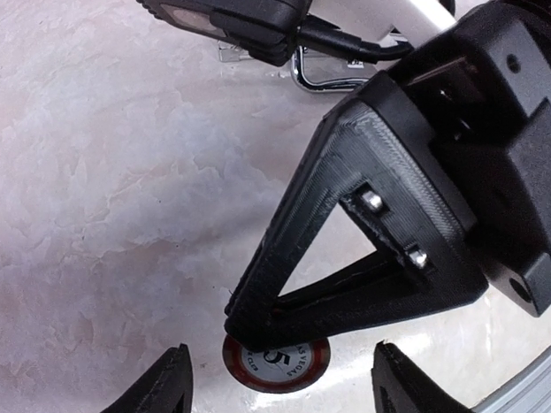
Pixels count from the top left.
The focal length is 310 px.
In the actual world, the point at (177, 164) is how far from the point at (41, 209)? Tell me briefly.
Roughly 10.9 cm in a straight line.

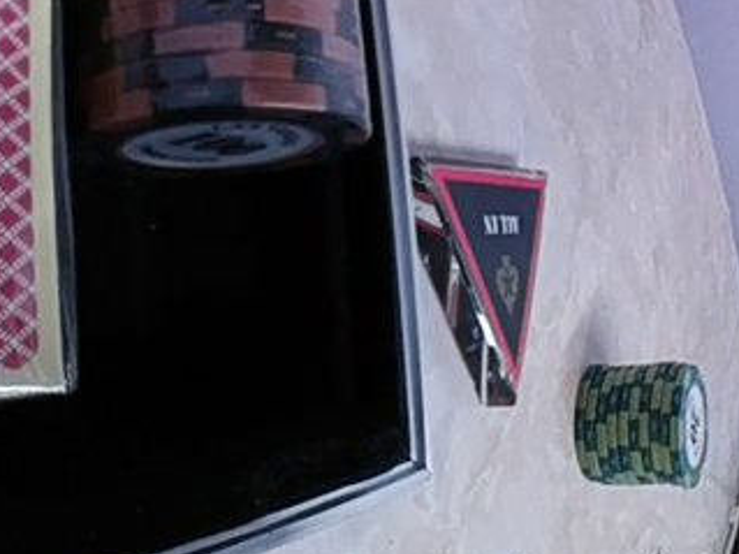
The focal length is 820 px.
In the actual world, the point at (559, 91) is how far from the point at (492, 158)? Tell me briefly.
Roughly 6.3 cm in a straight line.

